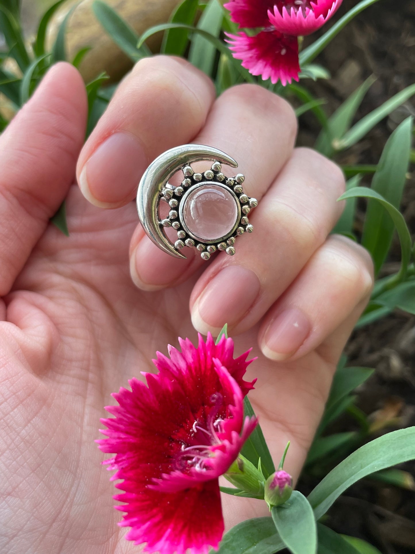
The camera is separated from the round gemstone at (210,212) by 14.6 cm.
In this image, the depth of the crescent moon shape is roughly 14.0 cm.
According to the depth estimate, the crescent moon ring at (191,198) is 14.4 cm from the camera.
